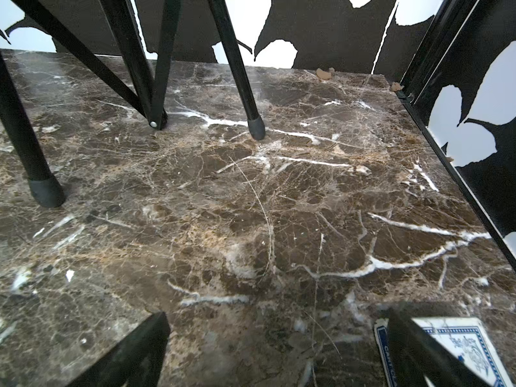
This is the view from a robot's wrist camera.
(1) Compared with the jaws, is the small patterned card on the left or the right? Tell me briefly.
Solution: Hmm, right.
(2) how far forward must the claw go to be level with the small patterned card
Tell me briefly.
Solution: 0.030 metres.
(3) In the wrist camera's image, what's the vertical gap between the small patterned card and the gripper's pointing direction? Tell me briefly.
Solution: 0.051 metres down in the wrist view.
